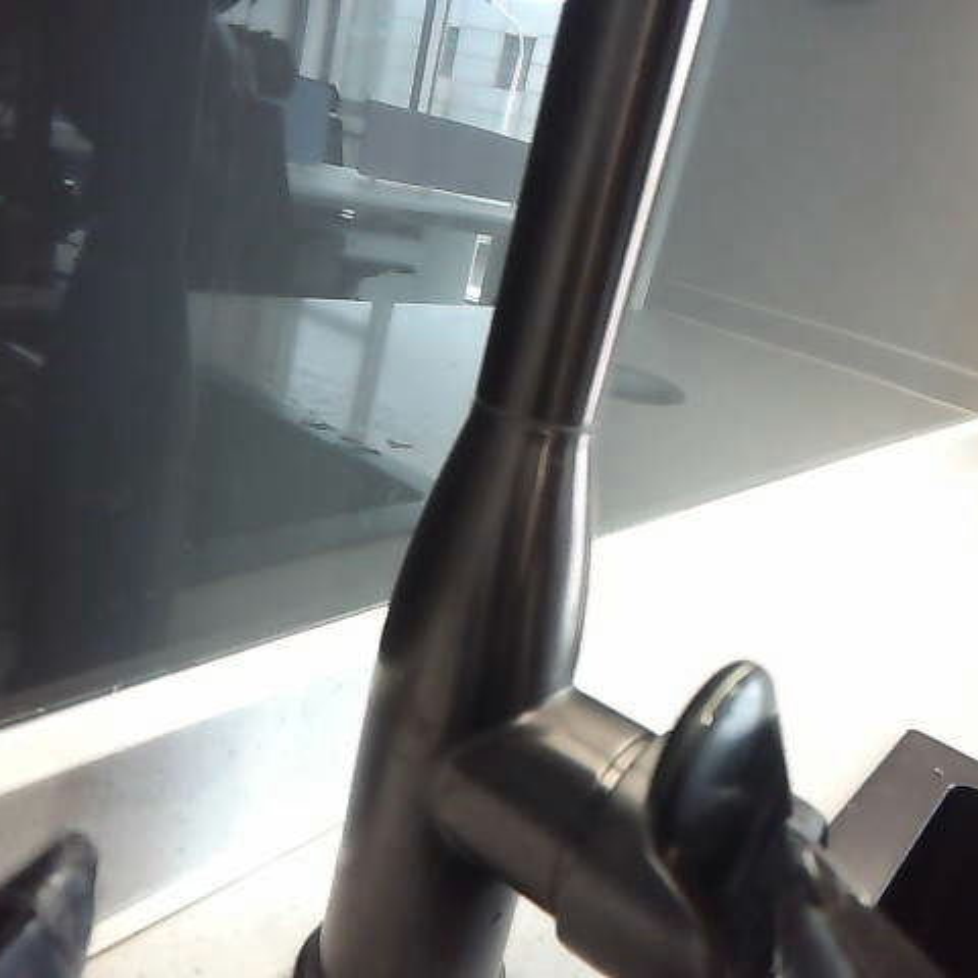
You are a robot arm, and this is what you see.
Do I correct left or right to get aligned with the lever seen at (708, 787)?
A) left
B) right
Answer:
B)
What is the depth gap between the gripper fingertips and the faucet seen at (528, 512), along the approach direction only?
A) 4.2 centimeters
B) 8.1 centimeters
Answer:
B)
